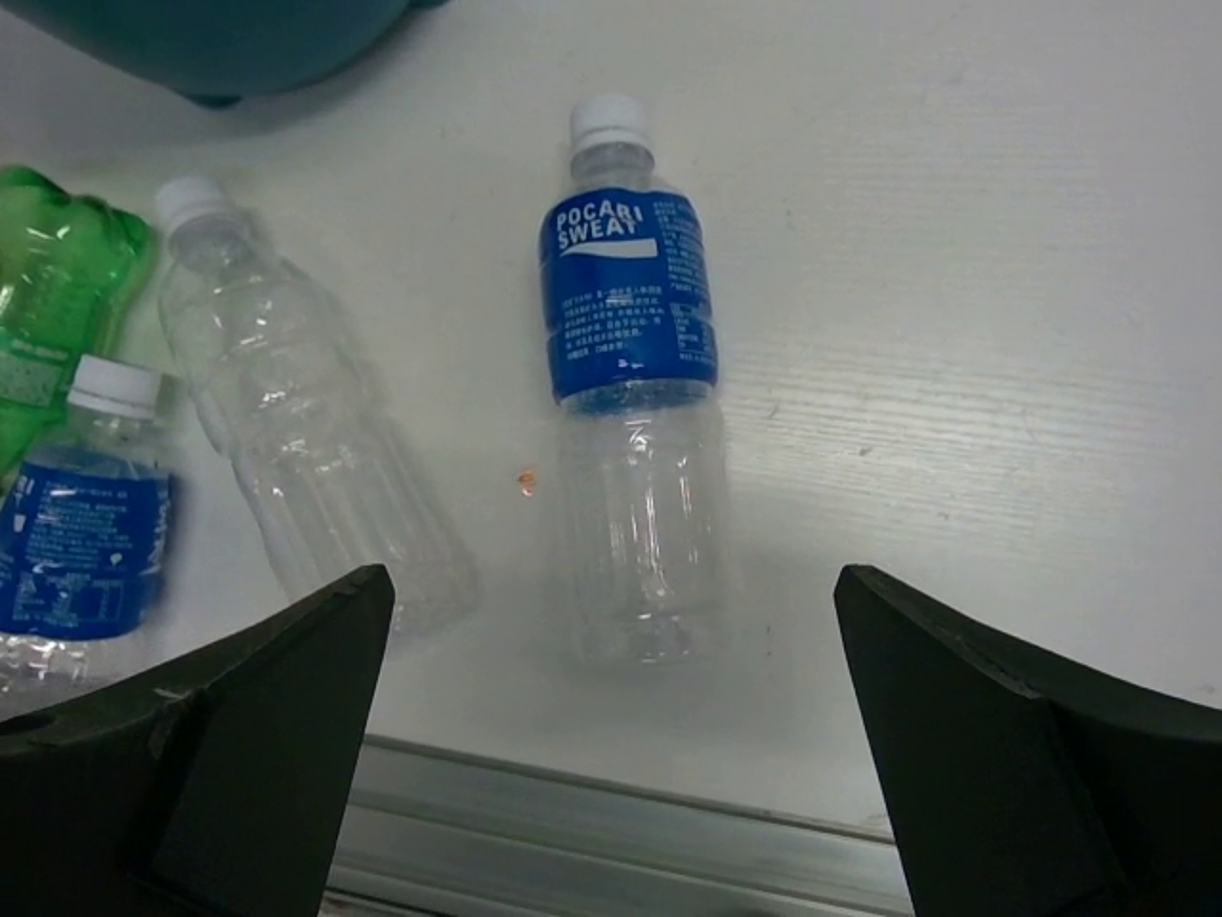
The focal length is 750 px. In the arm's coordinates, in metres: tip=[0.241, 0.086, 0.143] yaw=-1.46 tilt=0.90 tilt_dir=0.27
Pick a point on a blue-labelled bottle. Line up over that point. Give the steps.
Blue-labelled bottle: pixel (621, 247)
Where the gripper would land: (692, 536)
Offset right in the picture ≈ -0.015 m
Offset up in the picture ≈ 0.099 m
Picture right, in the arm's axes = (cos(yaw), sin(yaw)) = (cos(-1.46), sin(-1.46)) = (0.111, -0.994)
Picture up, in the arm's axes = (-sin(yaw), cos(yaw)) = (0.994, 0.111)
Move = offset right × picture right + offset up × picture up = -0.015 × (0.111, -0.994) + 0.099 × (0.994, 0.111) = (0.097, 0.026) m
Target = tip + move = (0.241, 0.086) + (0.097, 0.026) = (0.338, 0.112) m
Length of the move = √(0.097² + 0.026²) = 0.100 m
Lined up to begin with (within 0.02 m)? 0.100 ≥ 0.02, so no
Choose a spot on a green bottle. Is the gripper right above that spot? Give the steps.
Green bottle: pixel (79, 256)
Where the gripper would land: (692, 536)
Offset right in the picture ≈ -0.257 m
Offset up in the picture ≈ 0.121 m
Picture right, in the arm's axes = (cos(yaw), sin(yaw)) = (cos(-1.46), sin(-1.46)) = (0.111, -0.994)
Picture up, in the arm's axes = (-sin(yaw), cos(yaw)) = (0.994, 0.111)
Move = offset right × picture right + offset up × picture up = -0.257 × (0.111, -0.994) + 0.121 × (0.994, 0.111) = (0.092, 0.269) m
Target = tip + move = (0.241, 0.086) + (0.092, 0.269) = (0.333, 0.355) m
Length of the move = √(0.092² + 0.269²) = 0.284 m
Lined up (within 0.02 m)? 0.284 ≥ 0.02, so no
